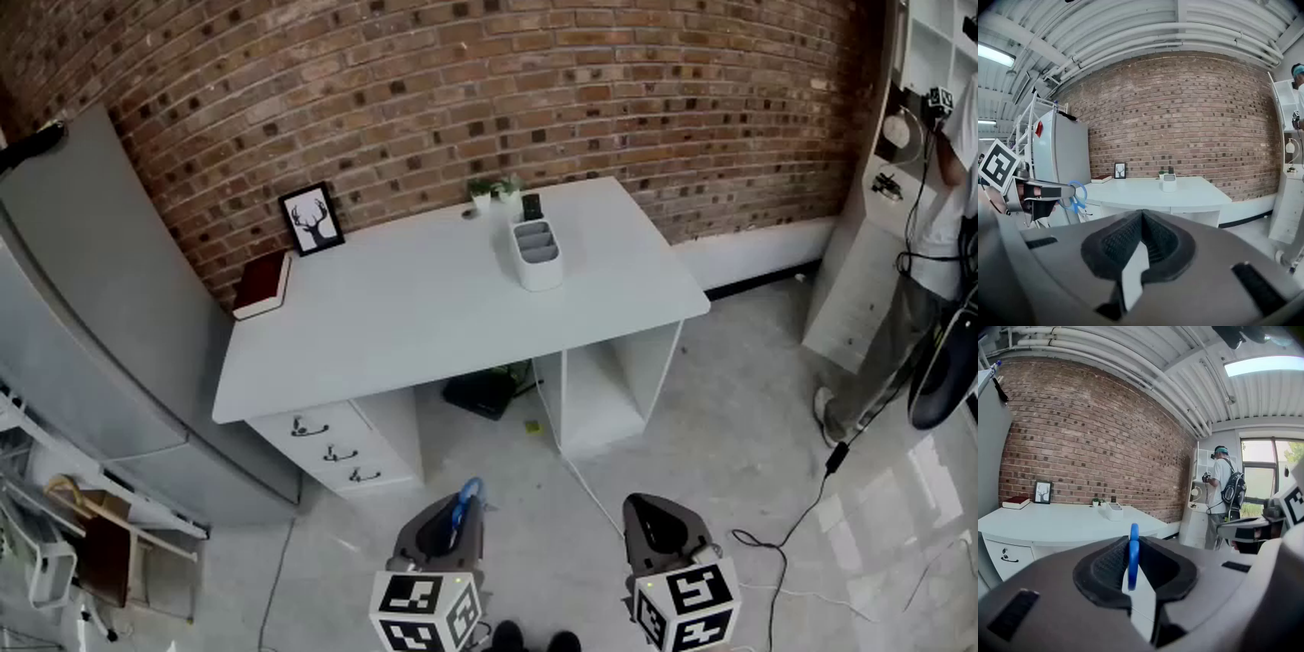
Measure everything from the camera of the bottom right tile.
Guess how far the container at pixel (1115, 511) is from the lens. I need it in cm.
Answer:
63.5 centimeters
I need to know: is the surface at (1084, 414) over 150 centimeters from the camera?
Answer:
no
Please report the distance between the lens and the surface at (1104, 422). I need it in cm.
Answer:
92.9 centimeters
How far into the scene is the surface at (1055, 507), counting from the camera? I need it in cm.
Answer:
62.7 centimeters
